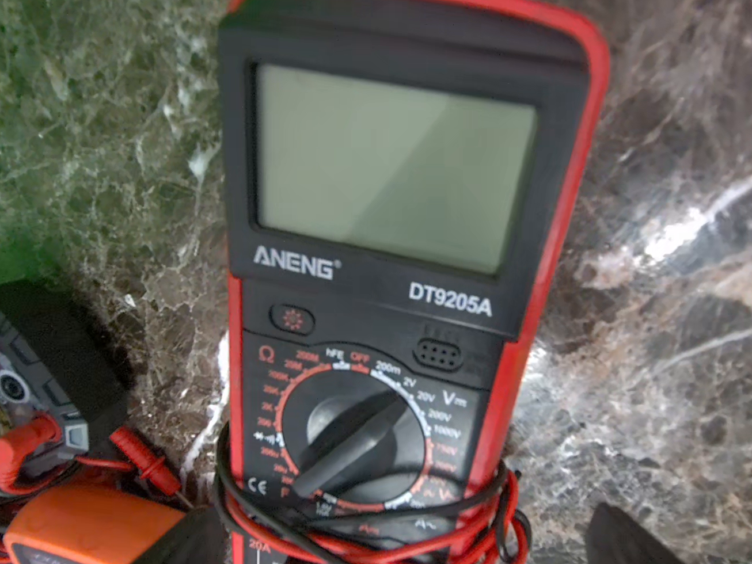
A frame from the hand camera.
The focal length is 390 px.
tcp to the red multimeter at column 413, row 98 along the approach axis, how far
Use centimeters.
2.3 cm
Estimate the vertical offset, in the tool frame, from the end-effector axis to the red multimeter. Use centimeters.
Up by 8.8 cm
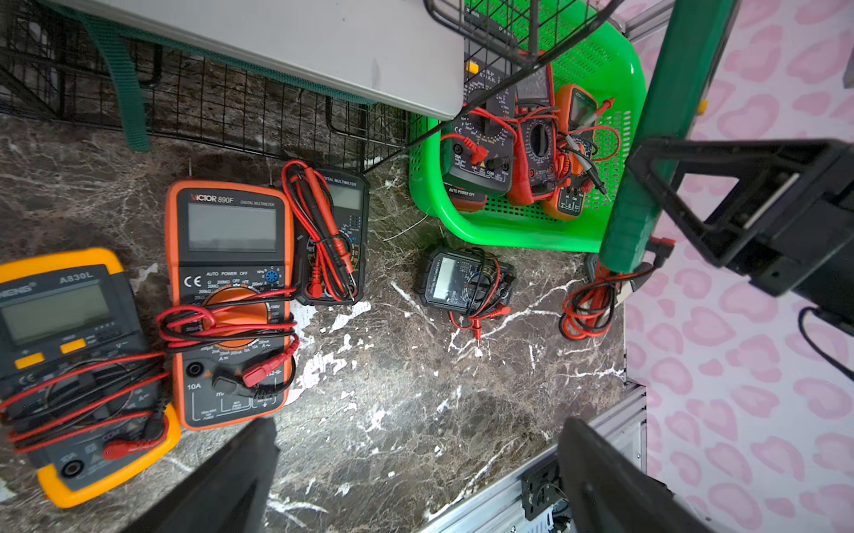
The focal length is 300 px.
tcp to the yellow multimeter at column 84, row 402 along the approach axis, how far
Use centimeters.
6.4 cm
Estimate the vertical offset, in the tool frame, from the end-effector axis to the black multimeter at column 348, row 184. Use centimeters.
Up by 2.6 cm
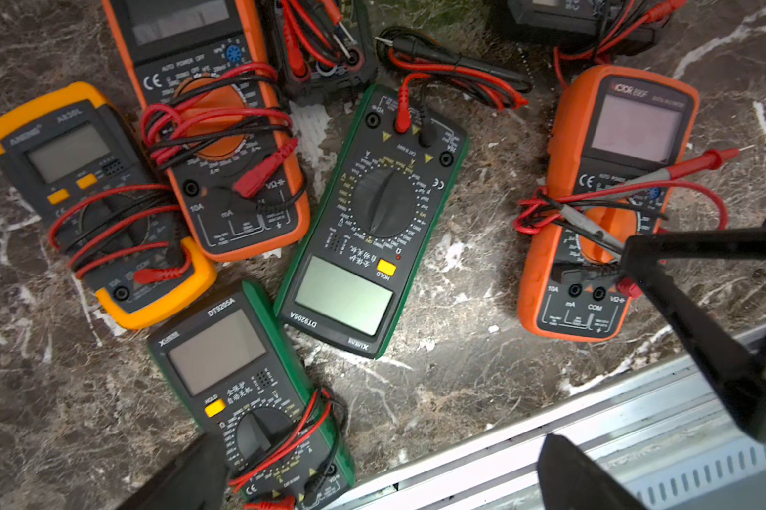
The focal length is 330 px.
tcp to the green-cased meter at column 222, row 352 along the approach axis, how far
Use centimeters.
12.0 cm
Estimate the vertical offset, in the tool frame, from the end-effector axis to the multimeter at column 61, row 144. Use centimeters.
Up by 5.8 cm
